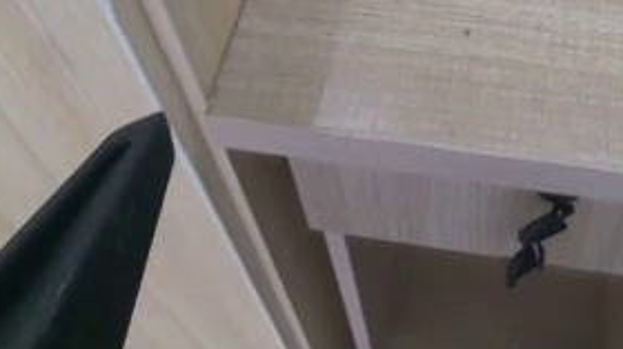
Input: Tell me how far into the scene point (25, 132) sits, measured from the camera. Tell me briefly.
Output: It's about 0.333 m away.
Input: Figure out whether point (468, 12) or point (34, 338) is nearer the camera. Tell me briefly.
Output: Should be point (34, 338).
Input: What depth would a depth sensor at the camera report for point (535, 238)? Tell me briefly.
Output: That's 0.324 m.
Input: Distance of point (619, 123) from the lens? Tell me briefly.
Output: 0.288 m, roughly.
Input: what is distance of point (281, 38) to the camera
Tell me briefly.
Output: Close to 0.327 m.
Input: Determine whether point (5, 18) is positioned at a distance of less than 0.1 m from the camera.
Output: nope
